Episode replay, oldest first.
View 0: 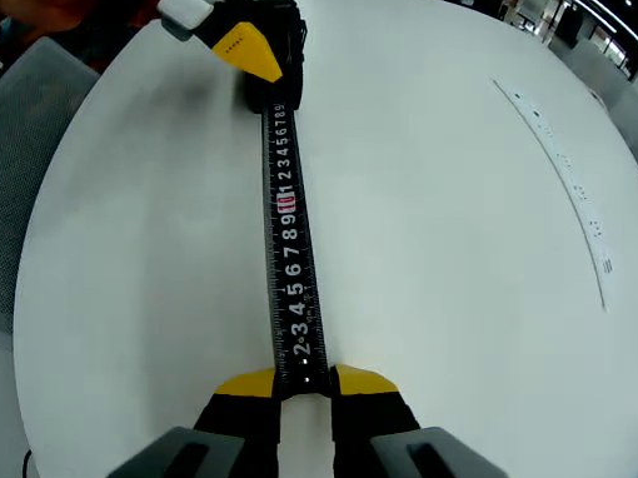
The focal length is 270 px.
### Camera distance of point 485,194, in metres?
I'd estimate 0.172 m.

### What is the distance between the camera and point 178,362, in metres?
Somewhere near 0.124 m.

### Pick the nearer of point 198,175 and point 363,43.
Looks like point 198,175.

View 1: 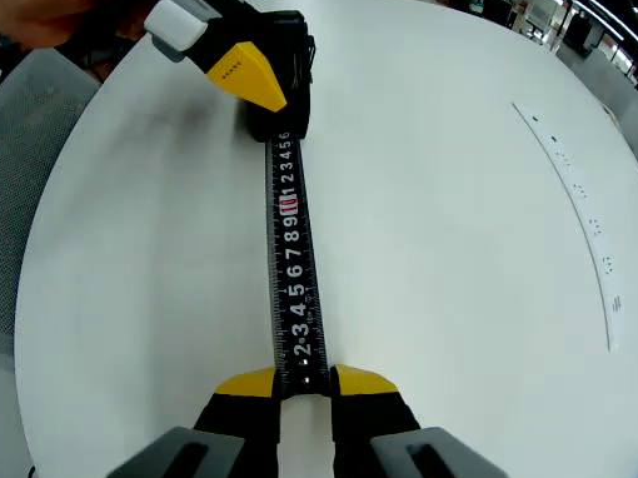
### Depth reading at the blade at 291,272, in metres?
0.130 m from the camera.

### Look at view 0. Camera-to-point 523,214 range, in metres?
0.167 m from the camera.

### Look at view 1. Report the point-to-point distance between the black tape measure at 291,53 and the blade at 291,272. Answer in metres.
About 0.128 m.

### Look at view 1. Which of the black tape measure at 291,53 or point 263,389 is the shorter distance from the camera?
Point 263,389, it seems.

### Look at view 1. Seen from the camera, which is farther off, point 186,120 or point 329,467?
The farther one is point 186,120.

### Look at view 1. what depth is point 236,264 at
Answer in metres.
Around 0.148 m.

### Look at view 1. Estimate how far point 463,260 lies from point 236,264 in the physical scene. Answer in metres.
It comes to 0.140 m.

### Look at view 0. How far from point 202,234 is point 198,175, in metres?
It's about 0.048 m.

